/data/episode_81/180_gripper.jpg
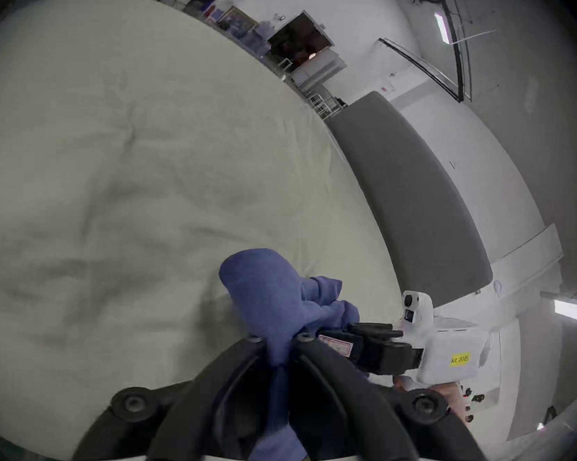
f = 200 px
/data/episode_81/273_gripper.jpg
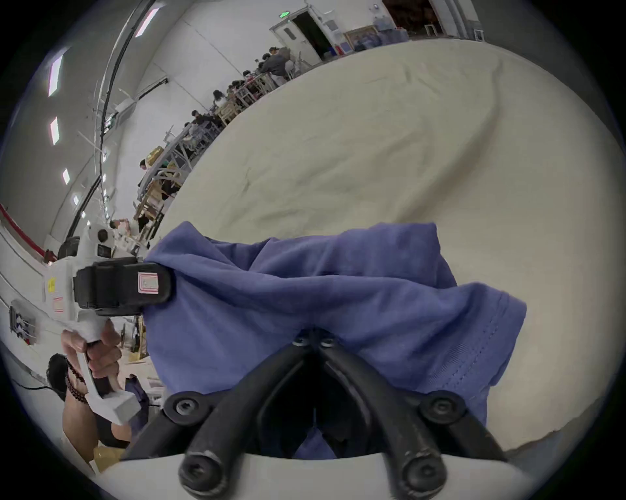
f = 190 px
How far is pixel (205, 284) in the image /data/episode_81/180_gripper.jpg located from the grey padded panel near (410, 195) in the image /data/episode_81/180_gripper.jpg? about 1093 mm
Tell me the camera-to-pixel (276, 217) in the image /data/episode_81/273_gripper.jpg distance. about 234 mm
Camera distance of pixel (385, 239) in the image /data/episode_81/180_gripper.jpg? about 990 mm
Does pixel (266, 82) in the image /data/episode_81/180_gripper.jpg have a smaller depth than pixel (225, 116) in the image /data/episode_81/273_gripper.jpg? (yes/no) yes
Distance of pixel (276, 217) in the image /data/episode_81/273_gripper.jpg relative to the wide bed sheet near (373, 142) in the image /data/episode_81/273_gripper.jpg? about 160 mm
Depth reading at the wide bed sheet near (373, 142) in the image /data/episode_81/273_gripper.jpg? about 204 mm
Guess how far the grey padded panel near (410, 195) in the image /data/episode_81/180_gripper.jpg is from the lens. about 936 mm
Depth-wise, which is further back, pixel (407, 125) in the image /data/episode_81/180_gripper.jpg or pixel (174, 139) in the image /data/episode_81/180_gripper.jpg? pixel (407, 125) in the image /data/episode_81/180_gripper.jpg
